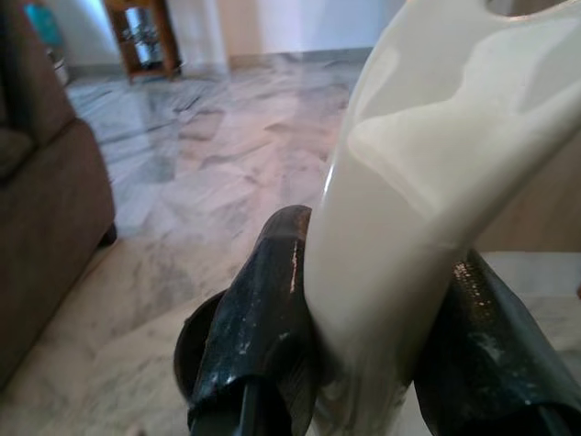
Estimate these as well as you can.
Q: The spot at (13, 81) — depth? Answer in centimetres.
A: 90.4 cm
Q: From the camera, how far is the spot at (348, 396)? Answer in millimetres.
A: 69 mm
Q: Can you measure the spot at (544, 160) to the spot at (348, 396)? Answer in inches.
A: 2.1 in
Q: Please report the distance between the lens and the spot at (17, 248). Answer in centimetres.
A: 88.3 cm
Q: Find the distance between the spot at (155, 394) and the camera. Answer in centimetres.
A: 92.6 cm
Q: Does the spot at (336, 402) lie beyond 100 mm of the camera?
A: No
